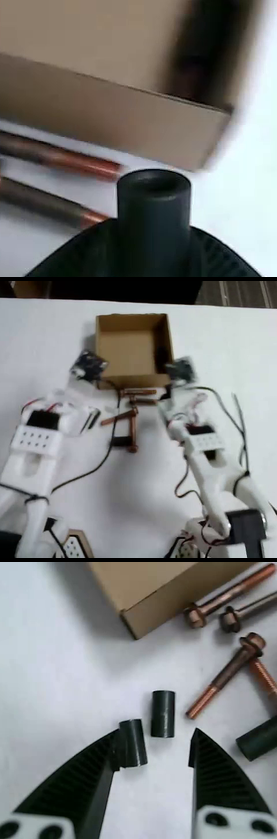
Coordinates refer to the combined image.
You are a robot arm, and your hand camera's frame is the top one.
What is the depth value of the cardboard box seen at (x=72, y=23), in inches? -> Approximately 8.3 inches.
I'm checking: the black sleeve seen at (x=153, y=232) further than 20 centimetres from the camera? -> Nope
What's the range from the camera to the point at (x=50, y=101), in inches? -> I'd say 6.8 inches.
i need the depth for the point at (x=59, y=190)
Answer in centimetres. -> Roughly 18.1 centimetres from the viewpoint.
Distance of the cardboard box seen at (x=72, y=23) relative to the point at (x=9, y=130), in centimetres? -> My estimate is 5.8 centimetres.
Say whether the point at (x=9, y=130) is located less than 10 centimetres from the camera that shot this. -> Nope
